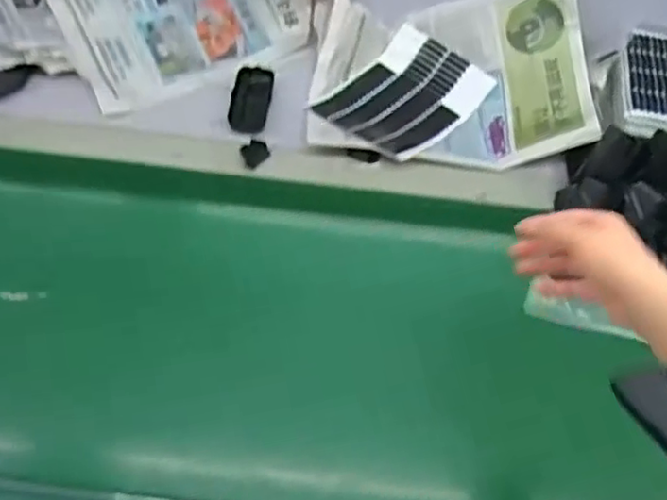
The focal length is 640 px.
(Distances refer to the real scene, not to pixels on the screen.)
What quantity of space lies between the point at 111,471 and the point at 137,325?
0.167 m

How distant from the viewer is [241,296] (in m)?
0.823

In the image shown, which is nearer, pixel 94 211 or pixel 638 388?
pixel 638 388

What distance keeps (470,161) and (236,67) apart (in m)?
0.339

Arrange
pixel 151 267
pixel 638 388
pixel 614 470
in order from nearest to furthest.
pixel 638 388 < pixel 614 470 < pixel 151 267

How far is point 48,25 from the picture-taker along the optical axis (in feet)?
2.842

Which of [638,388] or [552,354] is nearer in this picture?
[638,388]

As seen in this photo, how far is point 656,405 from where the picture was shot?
16.76 inches

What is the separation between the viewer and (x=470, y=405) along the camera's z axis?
2.593 feet

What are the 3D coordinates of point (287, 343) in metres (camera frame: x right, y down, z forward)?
(-0.060, 0.123, 0.830)

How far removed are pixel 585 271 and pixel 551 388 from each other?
0.292m

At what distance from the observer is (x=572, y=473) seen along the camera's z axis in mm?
720

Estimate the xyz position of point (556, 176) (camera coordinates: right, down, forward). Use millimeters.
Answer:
(295, -97, 839)

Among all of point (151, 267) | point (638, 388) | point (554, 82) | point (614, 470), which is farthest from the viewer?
point (554, 82)

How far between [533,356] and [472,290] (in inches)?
4.24

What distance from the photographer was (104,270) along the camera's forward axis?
0.746 meters

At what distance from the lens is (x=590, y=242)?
1.626 ft

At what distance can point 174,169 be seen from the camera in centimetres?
78.3

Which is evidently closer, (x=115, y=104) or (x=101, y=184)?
(x=101, y=184)

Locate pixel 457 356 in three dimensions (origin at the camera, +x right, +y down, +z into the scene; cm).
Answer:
(15.7, 13.5, 80.5)

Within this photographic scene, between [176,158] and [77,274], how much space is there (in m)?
0.185

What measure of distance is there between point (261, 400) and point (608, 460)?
41.4 centimetres

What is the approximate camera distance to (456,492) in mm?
770
